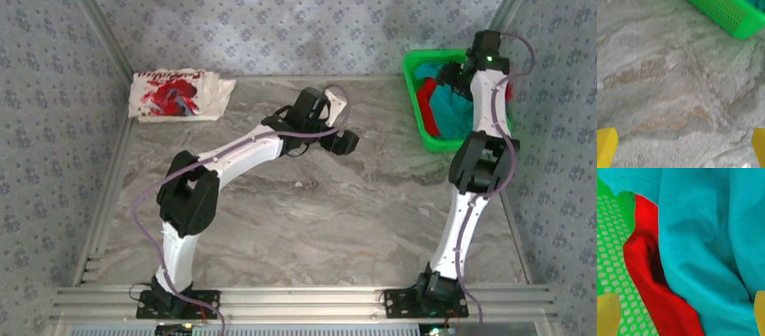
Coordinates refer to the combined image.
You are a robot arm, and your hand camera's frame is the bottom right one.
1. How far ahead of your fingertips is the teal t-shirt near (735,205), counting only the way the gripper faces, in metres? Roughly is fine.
0.07 metres.
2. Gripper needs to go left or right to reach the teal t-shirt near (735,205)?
Right, as far as I can tell.
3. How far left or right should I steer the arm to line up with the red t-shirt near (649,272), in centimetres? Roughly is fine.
Just about 3 centimetres left.
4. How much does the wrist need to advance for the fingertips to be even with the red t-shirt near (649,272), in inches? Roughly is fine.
3 inches from the fingertips.
